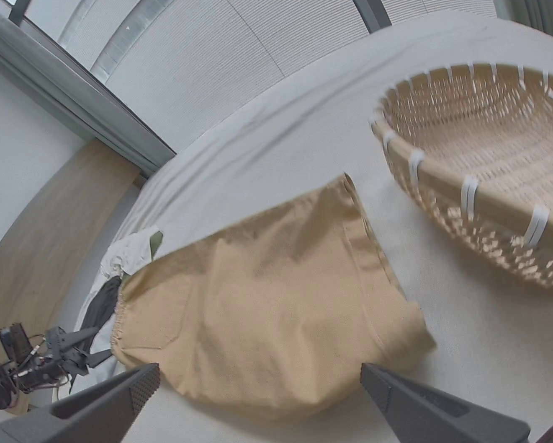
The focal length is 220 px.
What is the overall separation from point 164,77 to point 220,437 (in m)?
1.49

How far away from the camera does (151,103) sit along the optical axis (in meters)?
1.13

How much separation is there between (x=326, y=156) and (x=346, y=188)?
12.6 centimetres

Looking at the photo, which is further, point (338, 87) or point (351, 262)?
point (338, 87)

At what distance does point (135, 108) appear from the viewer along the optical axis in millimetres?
1142

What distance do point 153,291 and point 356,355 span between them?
0.35 metres

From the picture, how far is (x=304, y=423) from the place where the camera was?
12.7 centimetres

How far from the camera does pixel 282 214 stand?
0.26 metres

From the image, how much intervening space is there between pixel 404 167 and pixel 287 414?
16.6cm

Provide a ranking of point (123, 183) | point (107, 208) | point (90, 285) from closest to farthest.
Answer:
point (90, 285), point (107, 208), point (123, 183)

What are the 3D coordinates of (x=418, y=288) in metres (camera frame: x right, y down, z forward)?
(0.113, 0.048, 0.148)

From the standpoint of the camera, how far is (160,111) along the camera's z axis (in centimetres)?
117.2

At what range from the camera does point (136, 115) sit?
116.9 cm

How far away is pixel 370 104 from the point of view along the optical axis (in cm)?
37.0

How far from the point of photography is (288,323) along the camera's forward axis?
152 mm

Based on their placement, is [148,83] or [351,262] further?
[148,83]

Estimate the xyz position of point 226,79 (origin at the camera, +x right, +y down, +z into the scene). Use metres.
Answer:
(-0.254, -0.781, 1.078)

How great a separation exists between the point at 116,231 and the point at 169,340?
1144 millimetres

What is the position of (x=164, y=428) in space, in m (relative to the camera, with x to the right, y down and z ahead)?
(-0.142, 0.261, 0.177)

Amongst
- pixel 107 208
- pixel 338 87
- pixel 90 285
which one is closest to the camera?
pixel 338 87

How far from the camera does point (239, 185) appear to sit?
0.44 m

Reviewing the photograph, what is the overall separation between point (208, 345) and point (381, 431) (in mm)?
156

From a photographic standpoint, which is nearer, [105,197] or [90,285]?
[90,285]
